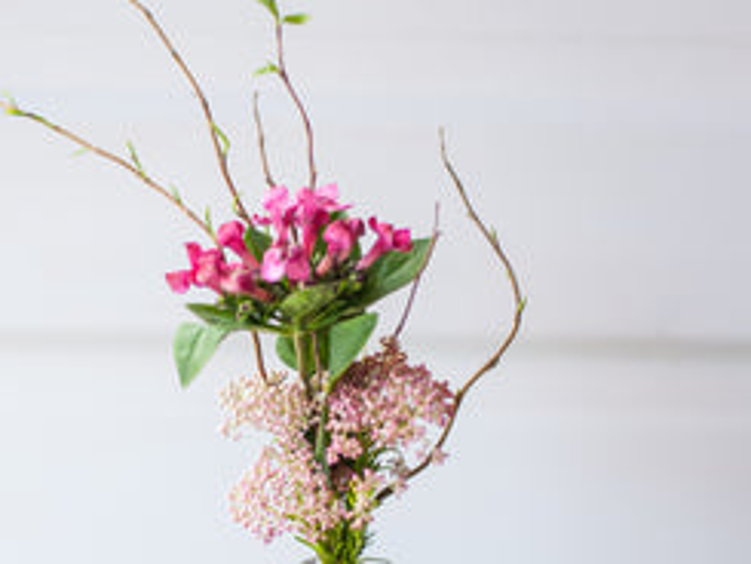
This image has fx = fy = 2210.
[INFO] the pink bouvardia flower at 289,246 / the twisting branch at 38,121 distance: 207 mm.
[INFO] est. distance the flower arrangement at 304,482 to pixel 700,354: 308 mm.
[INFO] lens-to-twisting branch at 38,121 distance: 1036 mm.
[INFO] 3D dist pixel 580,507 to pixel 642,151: 183 mm.
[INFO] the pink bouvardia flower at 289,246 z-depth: 880 mm.
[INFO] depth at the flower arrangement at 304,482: 905 mm.
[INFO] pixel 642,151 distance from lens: 1110 mm.
